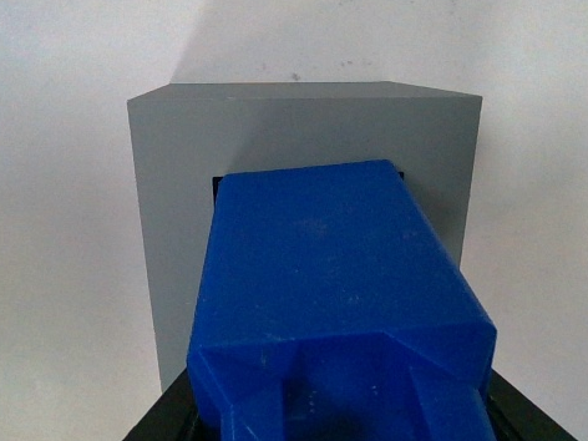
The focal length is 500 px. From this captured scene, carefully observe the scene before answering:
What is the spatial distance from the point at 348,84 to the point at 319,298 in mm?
129

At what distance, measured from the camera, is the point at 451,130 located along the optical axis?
12.8 centimetres

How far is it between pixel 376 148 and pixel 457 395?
0.073 meters

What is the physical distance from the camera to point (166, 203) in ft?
0.415

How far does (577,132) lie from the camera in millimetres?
222

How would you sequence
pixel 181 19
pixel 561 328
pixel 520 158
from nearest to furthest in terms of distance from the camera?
pixel 181 19, pixel 520 158, pixel 561 328

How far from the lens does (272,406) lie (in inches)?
2.67

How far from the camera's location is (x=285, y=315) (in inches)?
2.86

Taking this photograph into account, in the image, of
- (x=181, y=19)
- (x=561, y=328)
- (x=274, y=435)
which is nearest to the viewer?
(x=274, y=435)

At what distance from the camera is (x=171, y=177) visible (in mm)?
125

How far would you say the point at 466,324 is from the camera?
0.227 feet

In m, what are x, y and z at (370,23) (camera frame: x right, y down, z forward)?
(0.030, -0.077, 0.198)

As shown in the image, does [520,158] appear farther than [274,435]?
Yes

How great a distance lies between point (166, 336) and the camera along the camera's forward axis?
13.8 cm

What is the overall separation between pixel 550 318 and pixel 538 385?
40 mm

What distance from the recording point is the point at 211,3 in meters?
0.190

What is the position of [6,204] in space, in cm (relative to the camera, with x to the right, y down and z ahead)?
(-11.8, -0.6, 20.1)

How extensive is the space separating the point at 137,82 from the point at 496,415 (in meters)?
0.172

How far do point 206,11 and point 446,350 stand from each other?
0.164m

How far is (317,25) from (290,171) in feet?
0.315

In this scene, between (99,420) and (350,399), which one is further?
(99,420)

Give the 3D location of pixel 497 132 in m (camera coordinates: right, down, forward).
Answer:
(0.087, -0.037, 0.216)

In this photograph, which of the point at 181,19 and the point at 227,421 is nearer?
the point at 227,421
